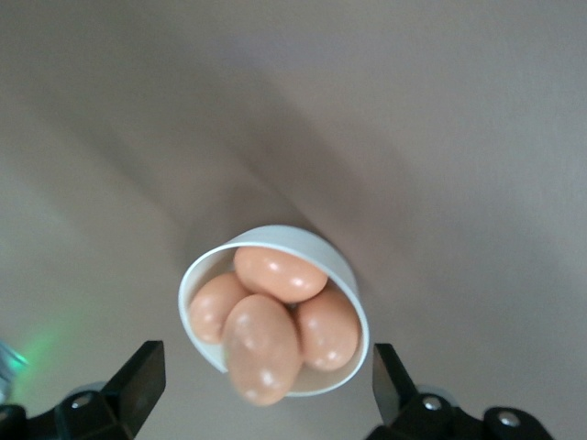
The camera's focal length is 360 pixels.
The top egg at (261, 348) appears at a camera distance of 0.193m.
From the lens, the small white bowl at (341, 274) is about 0.206m away.
A straight line from the small white bowl at (341, 274) to the top egg at (261, 348) would be 0.061m long.
Looking at the spot at (51, 126) and the spot at (303, 137), the one further back is the spot at (51, 126).
